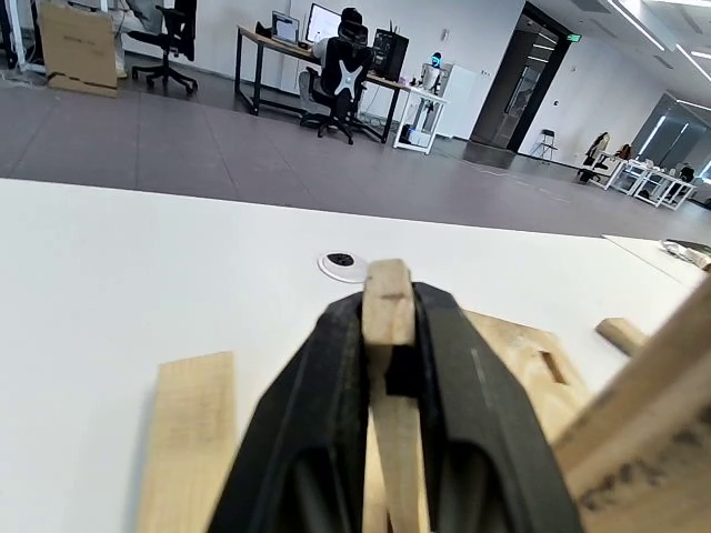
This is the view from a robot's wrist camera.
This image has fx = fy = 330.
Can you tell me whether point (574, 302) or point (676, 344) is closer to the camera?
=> point (676, 344)
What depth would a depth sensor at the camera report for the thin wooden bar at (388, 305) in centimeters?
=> 7.9cm
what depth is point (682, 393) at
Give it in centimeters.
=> 7.5cm
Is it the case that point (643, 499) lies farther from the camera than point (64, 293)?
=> no
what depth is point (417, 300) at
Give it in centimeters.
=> 8.2cm
